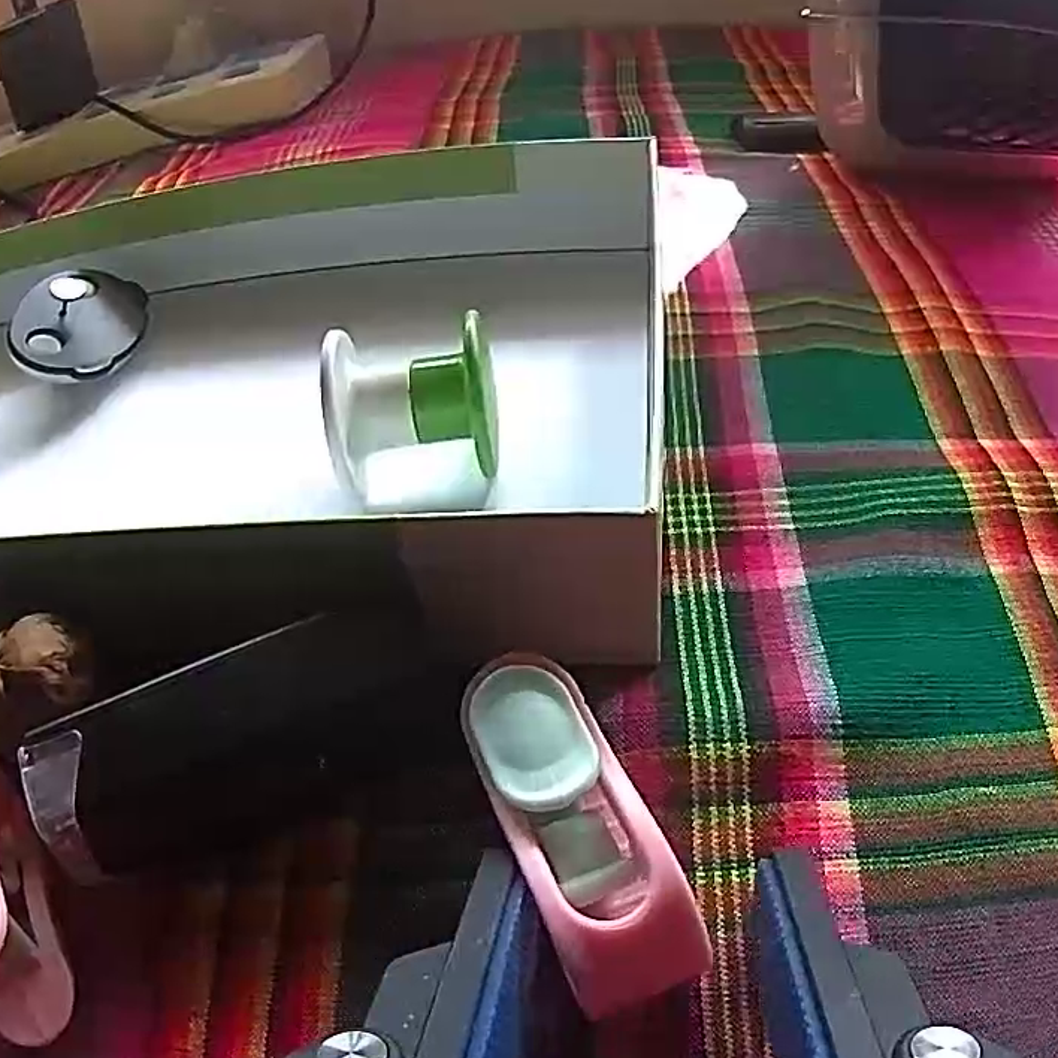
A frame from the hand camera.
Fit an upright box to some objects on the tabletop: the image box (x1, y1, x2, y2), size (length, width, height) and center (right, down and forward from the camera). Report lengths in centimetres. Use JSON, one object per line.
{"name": "pink clip", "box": [462, 655, 711, 1019], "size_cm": [4.8, 1.7, 2.2], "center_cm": [0.6, 4.2, 11.8]}

